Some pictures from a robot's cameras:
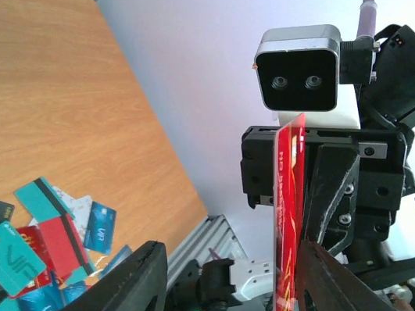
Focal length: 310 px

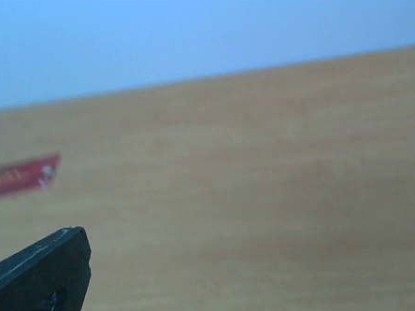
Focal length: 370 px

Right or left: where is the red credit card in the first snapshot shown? right
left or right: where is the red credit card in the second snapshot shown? left
